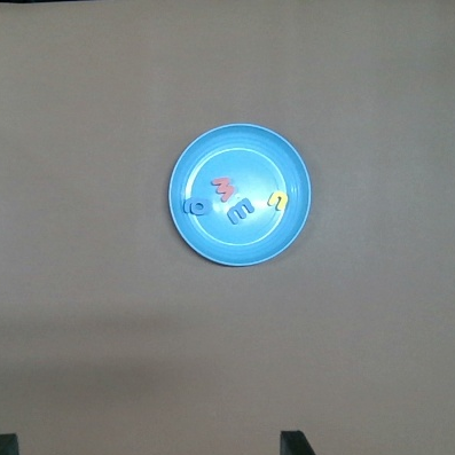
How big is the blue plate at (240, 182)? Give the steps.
Actual size ≈ 19.6 cm
Edge pixels: (239, 124), (239, 265)
Size in pixels = 265 − 124 = 141 px
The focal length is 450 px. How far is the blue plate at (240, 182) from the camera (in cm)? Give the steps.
Depth = focal length × actual size ÷ size in pixels = 450 × 19.6 ÷ 141 = 62.6 cm
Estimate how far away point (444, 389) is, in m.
0.64
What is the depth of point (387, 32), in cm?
61.6
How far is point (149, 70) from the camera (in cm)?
63.8
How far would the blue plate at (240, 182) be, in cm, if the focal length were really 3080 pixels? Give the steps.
Depth = focal length × actual size ÷ size in pixels = 3080 × 19.6 ÷ 141 = 428.1 cm
